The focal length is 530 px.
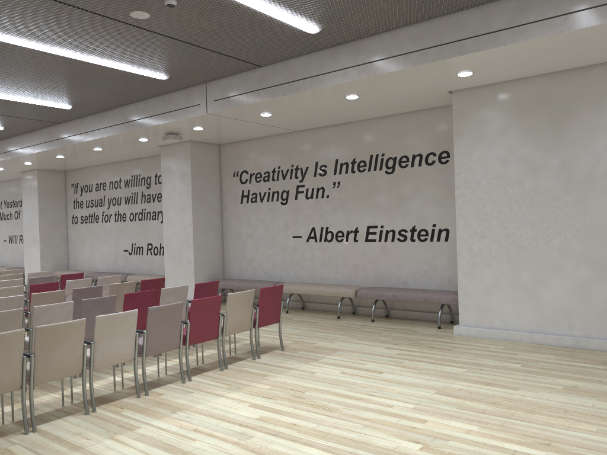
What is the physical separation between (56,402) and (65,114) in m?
6.97

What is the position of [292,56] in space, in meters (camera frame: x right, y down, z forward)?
(-0.15, -2.38, 7.30)

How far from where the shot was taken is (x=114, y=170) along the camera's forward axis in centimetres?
1429

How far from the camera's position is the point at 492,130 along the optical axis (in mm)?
7214

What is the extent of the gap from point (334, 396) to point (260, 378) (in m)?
1.00

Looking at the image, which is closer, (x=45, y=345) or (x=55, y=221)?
(x=45, y=345)

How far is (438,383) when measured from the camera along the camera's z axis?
17.6 ft

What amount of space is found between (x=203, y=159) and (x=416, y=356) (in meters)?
6.77

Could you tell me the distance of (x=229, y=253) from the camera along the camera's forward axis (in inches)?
458

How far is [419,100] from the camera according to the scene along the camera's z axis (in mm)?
8023

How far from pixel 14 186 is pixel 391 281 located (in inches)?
574

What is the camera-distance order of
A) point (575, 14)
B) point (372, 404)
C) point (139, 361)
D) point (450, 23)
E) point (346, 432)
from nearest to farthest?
point (346, 432)
point (372, 404)
point (575, 14)
point (450, 23)
point (139, 361)

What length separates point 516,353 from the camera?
642 cm

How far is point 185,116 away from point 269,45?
101 inches

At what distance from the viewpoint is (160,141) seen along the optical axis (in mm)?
11079

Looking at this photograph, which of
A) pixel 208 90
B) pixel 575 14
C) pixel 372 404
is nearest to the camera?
pixel 372 404

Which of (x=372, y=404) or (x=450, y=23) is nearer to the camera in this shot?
(x=372, y=404)

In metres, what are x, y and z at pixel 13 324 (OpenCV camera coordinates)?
(-2.99, 1.00, 5.43)

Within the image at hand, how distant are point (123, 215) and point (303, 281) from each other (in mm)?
6258

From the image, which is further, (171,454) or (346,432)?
(346,432)

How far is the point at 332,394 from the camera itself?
202 inches

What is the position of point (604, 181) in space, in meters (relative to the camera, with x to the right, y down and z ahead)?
(3.67, -0.57, 6.41)

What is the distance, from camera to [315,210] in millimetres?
10156
